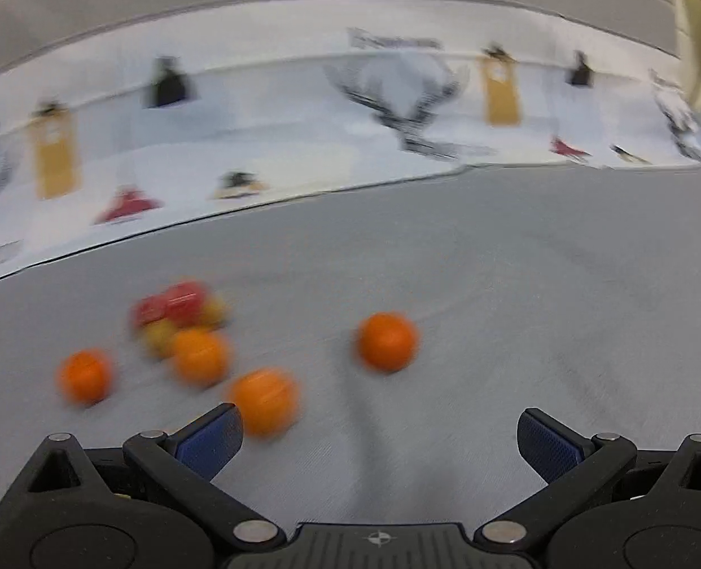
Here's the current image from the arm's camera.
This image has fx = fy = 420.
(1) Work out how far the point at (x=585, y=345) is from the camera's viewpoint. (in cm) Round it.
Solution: Somewhere near 26 cm.
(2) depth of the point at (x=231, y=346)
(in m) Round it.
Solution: Somewhere near 0.27 m.
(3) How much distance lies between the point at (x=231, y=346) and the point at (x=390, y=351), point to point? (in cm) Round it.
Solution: roughly 11 cm
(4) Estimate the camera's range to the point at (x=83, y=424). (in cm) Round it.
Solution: Its depth is about 22 cm.
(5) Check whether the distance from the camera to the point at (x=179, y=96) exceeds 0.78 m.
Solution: No
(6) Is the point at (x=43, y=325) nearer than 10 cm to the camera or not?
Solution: No
